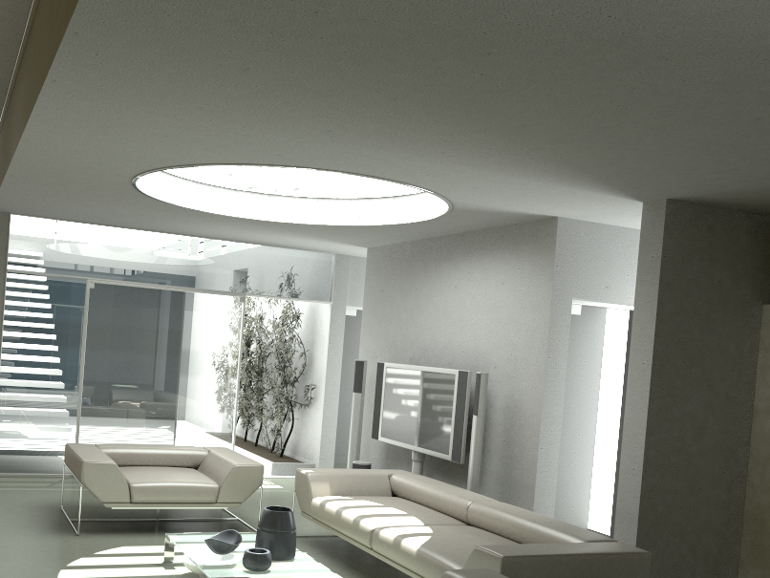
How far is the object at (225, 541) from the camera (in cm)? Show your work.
Edges: (210, 549), (240, 534)
Actual span ≈ 21.6 cm
Span in the image = √((240 − 210)² + (549 − 534)²) = 34 px
Focal length ≈ 850 px
Depth = focal length × actual span / span in the image = 850 × 21.6 / 34 = 540.0 cm
